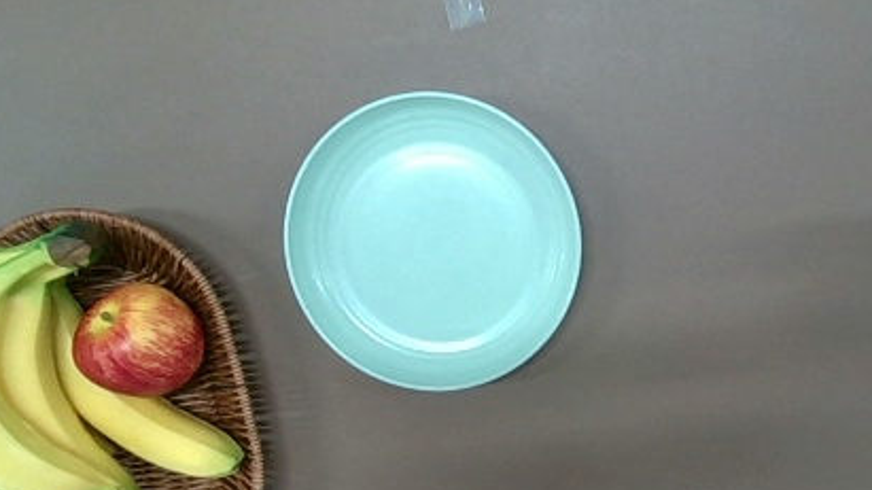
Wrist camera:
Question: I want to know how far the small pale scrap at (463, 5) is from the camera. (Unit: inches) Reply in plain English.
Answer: The small pale scrap at (463, 5) appears at a camera distance of 21.1 inches.

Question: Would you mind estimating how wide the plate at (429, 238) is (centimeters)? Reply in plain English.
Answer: The span of the plate at (429, 238) from edge to edge is 19.9 centimeters.

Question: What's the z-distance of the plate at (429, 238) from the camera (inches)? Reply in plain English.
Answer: The plate at (429, 238) sits 22.1 inches from the camera.

